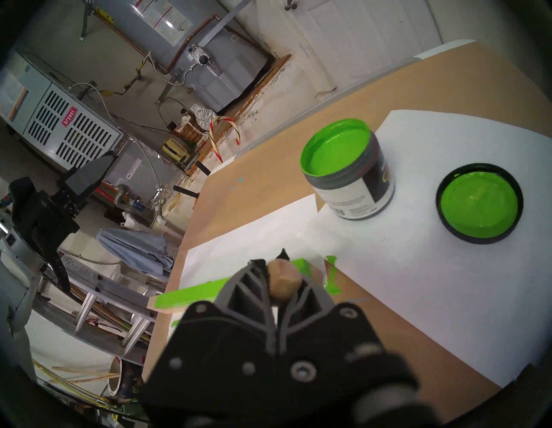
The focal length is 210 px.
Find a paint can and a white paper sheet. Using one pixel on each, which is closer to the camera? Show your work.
Paint can: pixel (344, 164), depth: about 16.5 cm
White paper sheet: pixel (466, 315), depth: about 11.5 cm
Depths: 11.5 < 16.5
Answer: white paper sheet
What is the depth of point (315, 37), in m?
1.19
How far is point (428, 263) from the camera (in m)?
0.15
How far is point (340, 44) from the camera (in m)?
1.13
